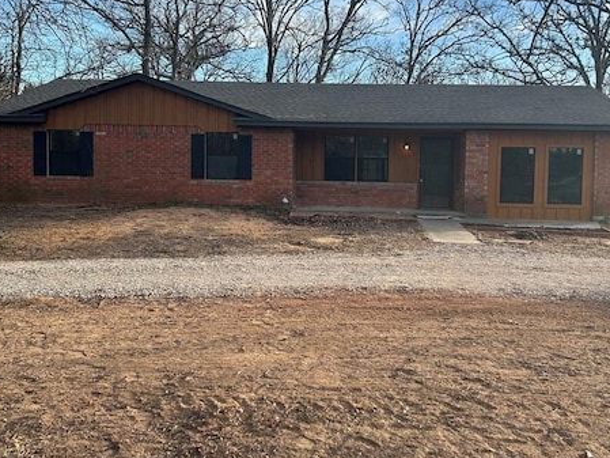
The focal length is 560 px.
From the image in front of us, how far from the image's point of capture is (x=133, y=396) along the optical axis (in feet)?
11.9

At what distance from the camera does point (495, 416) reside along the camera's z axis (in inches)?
131

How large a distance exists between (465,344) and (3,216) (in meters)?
12.0

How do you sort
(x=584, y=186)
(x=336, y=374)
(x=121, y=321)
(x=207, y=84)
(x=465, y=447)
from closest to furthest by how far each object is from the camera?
1. (x=465, y=447)
2. (x=336, y=374)
3. (x=121, y=321)
4. (x=584, y=186)
5. (x=207, y=84)

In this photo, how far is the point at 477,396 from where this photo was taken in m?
3.60

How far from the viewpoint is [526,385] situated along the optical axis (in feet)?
12.4

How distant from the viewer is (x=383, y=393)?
365cm

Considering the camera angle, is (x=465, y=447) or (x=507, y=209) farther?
(x=507, y=209)

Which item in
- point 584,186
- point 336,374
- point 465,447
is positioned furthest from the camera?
point 584,186

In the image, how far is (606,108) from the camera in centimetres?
1491

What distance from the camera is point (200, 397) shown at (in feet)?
11.8

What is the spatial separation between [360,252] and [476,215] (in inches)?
245

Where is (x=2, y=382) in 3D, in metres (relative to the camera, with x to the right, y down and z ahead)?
(-2.02, 1.02, 3.88)

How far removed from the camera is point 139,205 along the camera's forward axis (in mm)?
15028

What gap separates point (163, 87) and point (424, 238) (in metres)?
8.21

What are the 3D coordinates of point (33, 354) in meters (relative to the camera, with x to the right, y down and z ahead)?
(-2.09, 0.96, 4.44)

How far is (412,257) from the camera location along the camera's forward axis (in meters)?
8.87

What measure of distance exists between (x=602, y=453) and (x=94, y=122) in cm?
1473

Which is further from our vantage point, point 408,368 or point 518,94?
point 518,94

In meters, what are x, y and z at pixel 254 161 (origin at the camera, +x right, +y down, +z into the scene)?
(-1.35, -1.84, 15.01)

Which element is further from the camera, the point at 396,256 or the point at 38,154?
the point at 38,154

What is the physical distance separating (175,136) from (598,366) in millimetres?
12786

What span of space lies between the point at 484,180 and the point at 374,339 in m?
10.6
